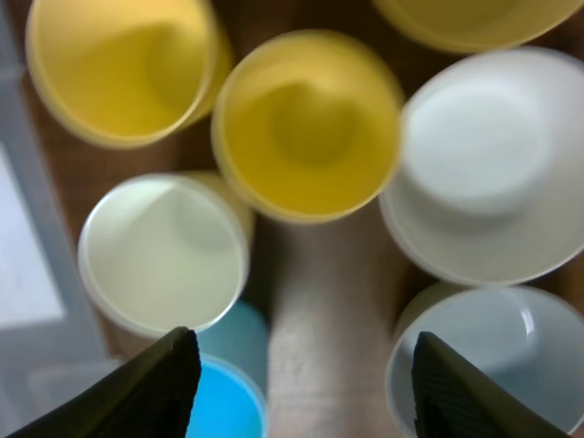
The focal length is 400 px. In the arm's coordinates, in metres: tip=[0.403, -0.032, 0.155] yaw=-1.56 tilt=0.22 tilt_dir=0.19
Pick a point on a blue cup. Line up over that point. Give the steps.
Blue cup: pixel (229, 405)
Going straight down, the gripper lands at: (312, 218)
Gap right in the picture ≈ -0.048 m
Gap up in the picture ≈ -0.107 m
Picture right, in the arm's axes = (cos(yaw), sin(yaw)) = (cos(-1.56), sin(-1.56)) = (0.011, -1.000)
Picture up, in the arm's axes = (-sin(yaw), cos(yaw)) = (1.000, 0.011)
Move = gap right × picture right + gap up × picture up = -0.048 × (0.011, -1.000) + (-0.107) × (1.000, 0.011) = (-0.108, 0.047) m
New position = tip + move = (0.403, -0.032) + (-0.108, 0.047) = (0.295, 0.015) m
Length of the move = √((-0.108)² + 0.047²) = 0.118 m
Lined up before the move (within 0.02 m)? 0.118 ≥ 0.02, so no
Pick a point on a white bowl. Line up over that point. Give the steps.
White bowl: pixel (503, 195)
Going straight down, the gripper lands at: (312, 218)
Gap right in the picture ≈ 0.118 m
Gap up in the picture ≈ 0.017 m
Picture right, in the arm's axes = (cos(yaw), sin(yaw)) = (cos(-1.56), sin(-1.56)) = (0.011, -1.000)
Picture up, in the arm's axes = (-sin(yaw), cos(yaw)) = (1.000, 0.011)
Move = gap right × picture right + gap up × picture up = 0.118 × (0.011, -1.000) + 0.017 × (1.000, 0.011) = (0.018, -0.118) m
New position = tip + move = (0.403, -0.032) + (0.018, -0.118) = (0.421, -0.150) m
Length of the move = √(0.018² + (-0.118)²) = 0.119 m
Lined up before the move (within 0.02 m)? 0.119 ≥ 0.02, so no
